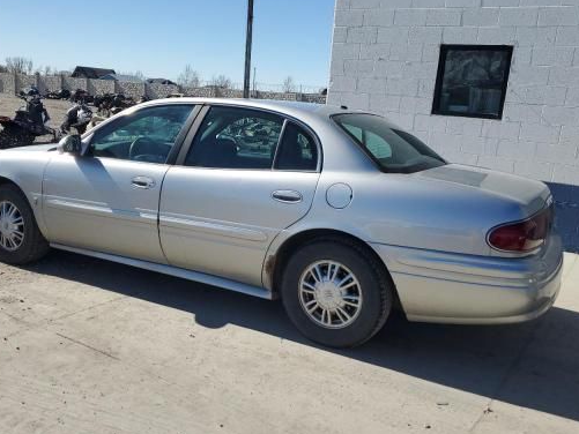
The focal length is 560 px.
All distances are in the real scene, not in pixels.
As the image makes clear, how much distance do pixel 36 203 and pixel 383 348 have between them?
301cm

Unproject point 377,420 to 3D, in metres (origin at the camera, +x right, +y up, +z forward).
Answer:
(0.46, -1.08, 2.92)

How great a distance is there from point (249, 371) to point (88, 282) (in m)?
1.94

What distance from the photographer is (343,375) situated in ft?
11.0

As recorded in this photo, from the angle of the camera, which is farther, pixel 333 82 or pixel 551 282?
pixel 333 82

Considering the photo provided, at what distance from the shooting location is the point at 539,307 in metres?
3.33

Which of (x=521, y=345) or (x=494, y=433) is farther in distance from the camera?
(x=521, y=345)

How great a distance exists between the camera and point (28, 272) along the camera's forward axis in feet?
15.4

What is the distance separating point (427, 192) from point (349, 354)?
1174mm

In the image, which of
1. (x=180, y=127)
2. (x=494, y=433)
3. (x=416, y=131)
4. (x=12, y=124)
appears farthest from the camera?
(x=12, y=124)

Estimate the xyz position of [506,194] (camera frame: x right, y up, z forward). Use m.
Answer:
(1.30, 0.13, 3.36)

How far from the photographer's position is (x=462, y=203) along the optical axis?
325cm

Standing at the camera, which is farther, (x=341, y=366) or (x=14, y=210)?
(x=14, y=210)

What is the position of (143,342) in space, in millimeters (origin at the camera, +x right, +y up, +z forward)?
(-953, -821, 3602)

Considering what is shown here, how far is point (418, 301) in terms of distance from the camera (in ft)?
11.1

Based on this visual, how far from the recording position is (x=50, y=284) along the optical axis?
14.6ft

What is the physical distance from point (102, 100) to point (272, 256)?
2245cm

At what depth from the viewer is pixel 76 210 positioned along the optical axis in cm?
439

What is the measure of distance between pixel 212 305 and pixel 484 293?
206 centimetres

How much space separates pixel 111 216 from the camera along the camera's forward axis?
4240 millimetres

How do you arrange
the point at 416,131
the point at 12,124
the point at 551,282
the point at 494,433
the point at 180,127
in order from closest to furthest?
the point at 494,433 → the point at 551,282 → the point at 180,127 → the point at 416,131 → the point at 12,124

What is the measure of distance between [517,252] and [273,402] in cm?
162

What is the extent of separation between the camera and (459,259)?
323 cm
